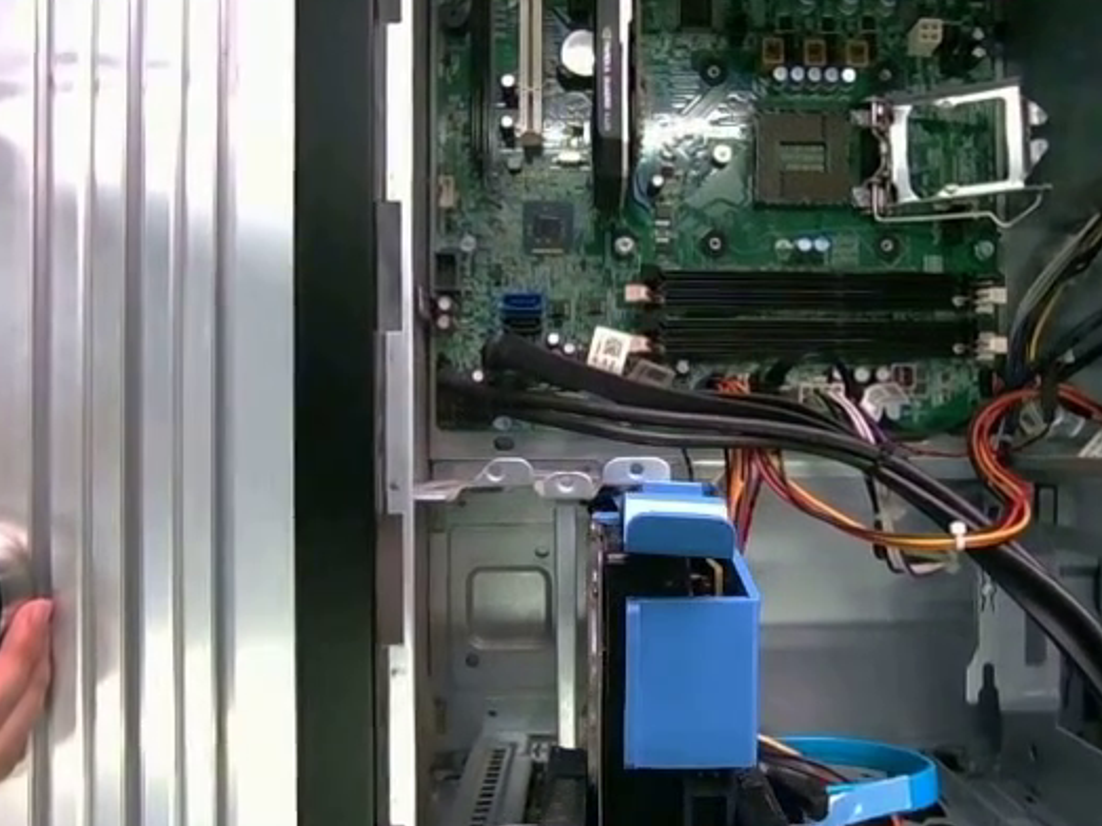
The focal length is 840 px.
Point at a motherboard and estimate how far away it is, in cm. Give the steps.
Pixel: (727, 154)
Edge pixels: (435, 180), (1023, 183)
Span in pixels = √((1023 - 435)² + (183 - 180)²) = 588 px
Actual span ≈ 24.3 cm
Depth = focal length · actual span / span in pixels = 840 · 24.3 / 588 = 34.7 cm
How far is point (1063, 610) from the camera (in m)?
0.26
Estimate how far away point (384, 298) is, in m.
0.20
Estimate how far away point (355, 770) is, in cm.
19.5
